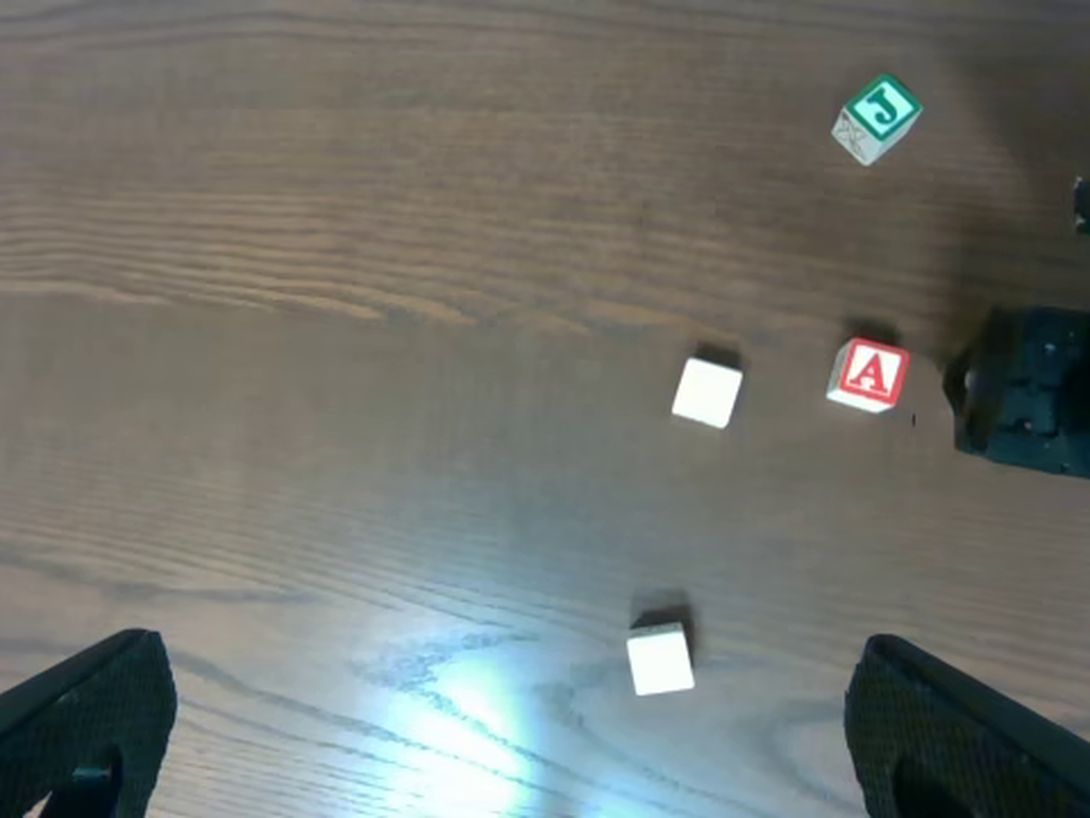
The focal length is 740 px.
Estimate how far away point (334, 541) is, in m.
0.47
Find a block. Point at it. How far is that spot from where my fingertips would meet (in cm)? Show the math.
Where the fingertips would meet: at (495, 670), depth ≈ 9.5 cm
Block: at (884, 110), depth ≈ 39.9 cm
Ahead = object depth - fingertip depth = 39.9 - 9.5 = 30.4 cm
Right of the fingertips ≈ 20.9 cm
Down from the fingertips ≈ -19.7 cm
Total distance = sqrt(ahead^2 + right^2 + down^2) = sqrt(30.4^2 + 20.9^2 + (-19.7)^2) = 41.8 cm
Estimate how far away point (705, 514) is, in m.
0.42
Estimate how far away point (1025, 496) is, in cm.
39.1
